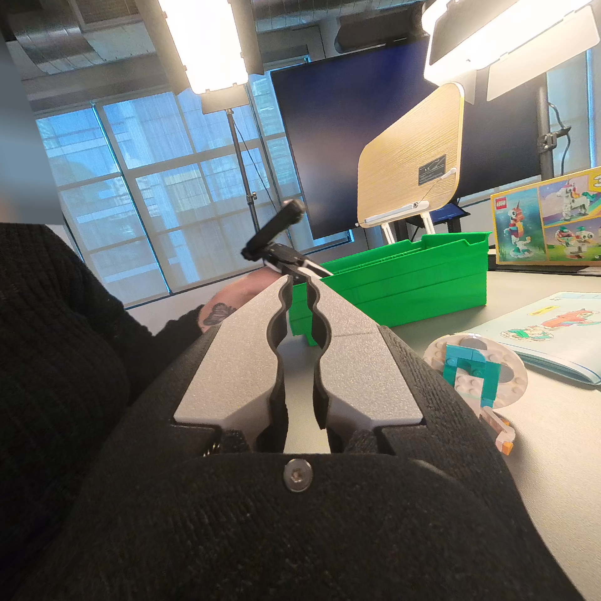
| range to the spot at (298, 274) | 383 mm |
| the toy box seen at (546, 218) rearward offset from the green bin seen at (423, 292) | 63 mm |
| the spot at (434, 216) depth beyond the spot at (531, 0) | 1255 mm |
| the toy box seen at (546, 218) / the booklet seen at (569, 331) distance | 296 mm |
| the round pale plate seen at (512, 380) z distance from camera | 167 mm |
| Distance (the spot at (366, 232), the spot at (434, 216)) | 1462 mm |
